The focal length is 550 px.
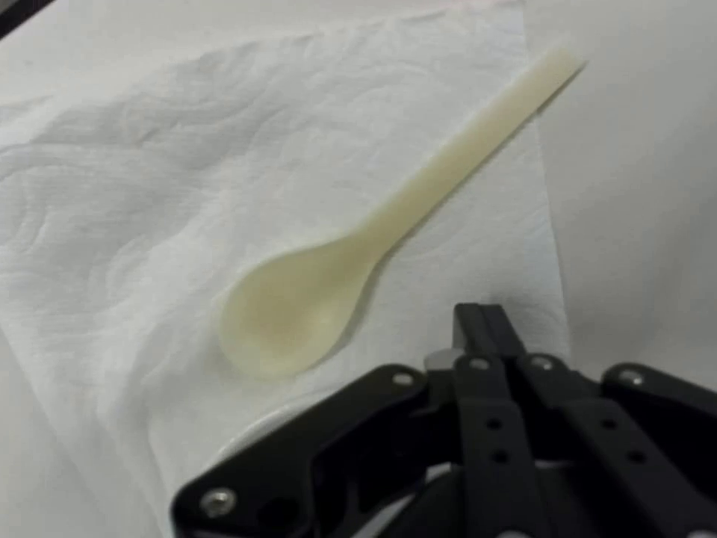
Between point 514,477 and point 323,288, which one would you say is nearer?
point 514,477

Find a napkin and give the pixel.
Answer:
(126, 202)

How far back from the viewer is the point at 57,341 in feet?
0.577

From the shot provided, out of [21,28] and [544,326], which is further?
[544,326]

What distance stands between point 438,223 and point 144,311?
3.84 inches

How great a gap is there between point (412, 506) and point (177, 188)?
120 millimetres

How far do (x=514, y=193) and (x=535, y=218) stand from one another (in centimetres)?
1.1

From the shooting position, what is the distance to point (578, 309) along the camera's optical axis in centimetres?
19.0

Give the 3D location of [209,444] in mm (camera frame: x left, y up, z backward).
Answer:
(50, -60, -188)

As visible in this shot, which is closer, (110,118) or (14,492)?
(110,118)

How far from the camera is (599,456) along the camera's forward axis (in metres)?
0.088

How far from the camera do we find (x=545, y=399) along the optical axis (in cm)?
11.1

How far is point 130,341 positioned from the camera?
0.584ft

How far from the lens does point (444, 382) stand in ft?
0.421

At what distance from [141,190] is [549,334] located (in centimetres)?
14.3

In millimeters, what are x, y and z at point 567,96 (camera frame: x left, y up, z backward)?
(-67, 55, -173)

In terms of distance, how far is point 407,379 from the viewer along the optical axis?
0.391 ft

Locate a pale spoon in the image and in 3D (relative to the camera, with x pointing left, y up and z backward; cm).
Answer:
[357, 246], at (0.0, 0.7, -17.7)

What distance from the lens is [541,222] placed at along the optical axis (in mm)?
182
